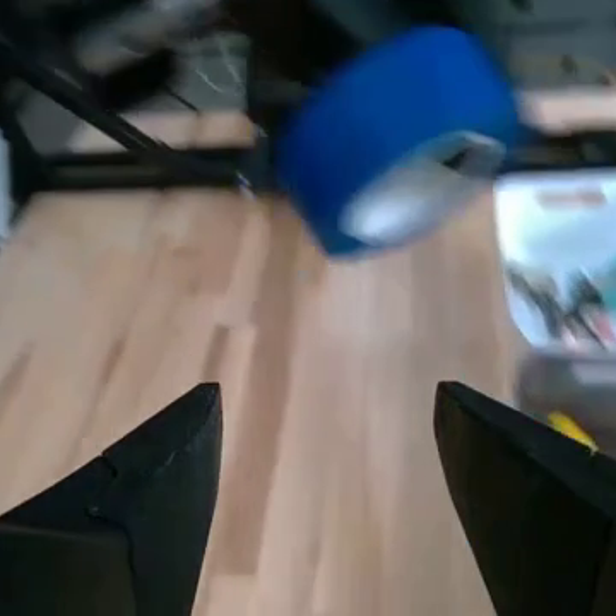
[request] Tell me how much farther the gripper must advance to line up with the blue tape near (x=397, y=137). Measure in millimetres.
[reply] Roughly 24 millimetres ahead of the tips.
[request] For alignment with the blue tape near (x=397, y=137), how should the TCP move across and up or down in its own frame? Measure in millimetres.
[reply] You'd move 13 millimetres right and 49 millimetres up.
